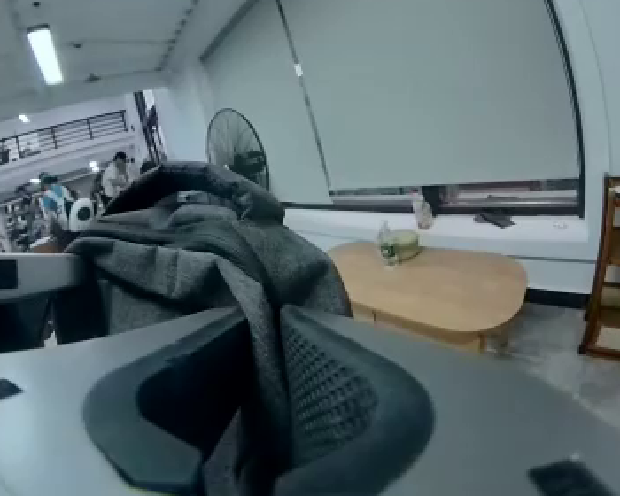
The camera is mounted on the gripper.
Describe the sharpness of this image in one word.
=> Blurry
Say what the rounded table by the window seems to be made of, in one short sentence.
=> It seems to be made of light-coloured wood.
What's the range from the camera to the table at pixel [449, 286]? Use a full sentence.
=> In this image, the depth of the table at pixel [449, 286] is roughly 1.16 metres.
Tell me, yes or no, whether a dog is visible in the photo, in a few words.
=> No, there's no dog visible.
